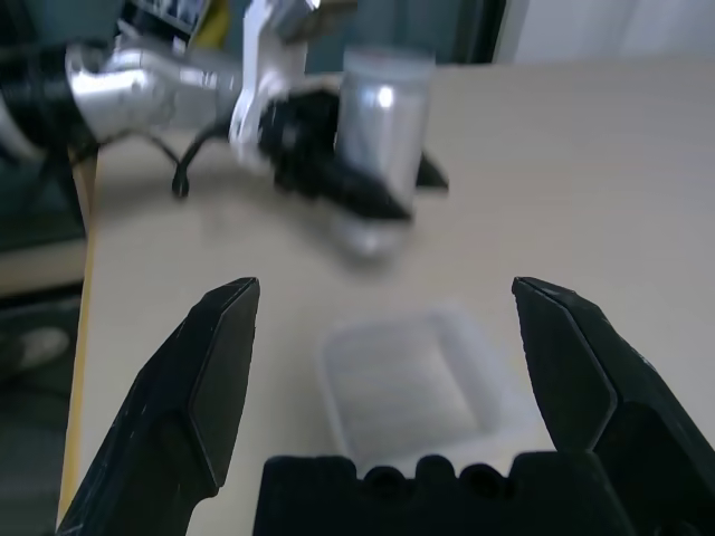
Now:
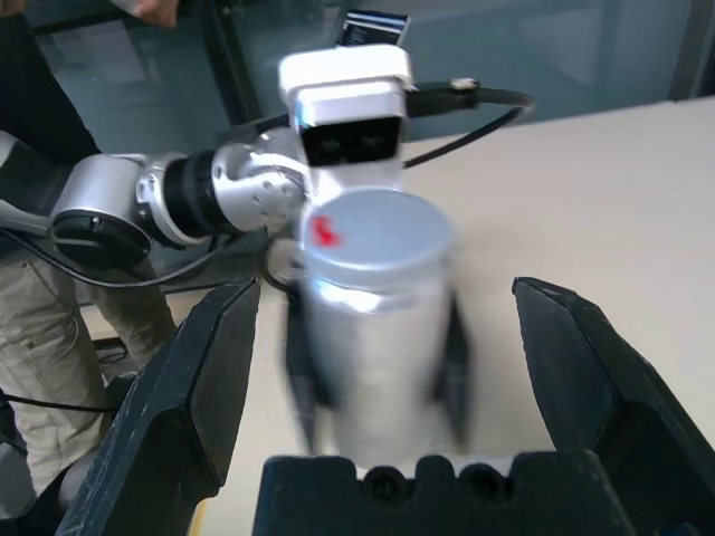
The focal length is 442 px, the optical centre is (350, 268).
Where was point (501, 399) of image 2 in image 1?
[352, 296]
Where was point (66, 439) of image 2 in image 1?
out of view
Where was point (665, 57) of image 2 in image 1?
[445, 30]
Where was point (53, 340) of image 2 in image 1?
out of view
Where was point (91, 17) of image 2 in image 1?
out of view
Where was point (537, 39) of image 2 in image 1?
out of view
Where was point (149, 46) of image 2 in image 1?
out of view
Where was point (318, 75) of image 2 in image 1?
out of view
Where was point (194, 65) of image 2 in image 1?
out of view
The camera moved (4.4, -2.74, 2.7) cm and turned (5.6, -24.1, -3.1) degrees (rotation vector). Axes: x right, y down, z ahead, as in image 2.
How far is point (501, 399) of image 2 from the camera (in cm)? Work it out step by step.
Same point in image 1: (352, 296)
Lens distortion: small
Without the rotation = (352, 296) rotated by (-5.6, 24.1, 3.1) degrees = (548, 351)
Parallax in y = 351 - 399 = -48 px
Pixels from centre = 351 - 268 = 83 px
Depth = (focal length * move down - pixels from centre * move ahead) / parallax = (442 * (-2.74) - 83 * 2.7) / (-48) = (-1211.08 - 224.1) / (-48) = -1435.18 / (-48) = 29.9 cm
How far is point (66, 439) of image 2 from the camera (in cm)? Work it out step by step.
Same point in image 1: out of view, so can't triangulate
Estimated depth ~ 77.0 cm
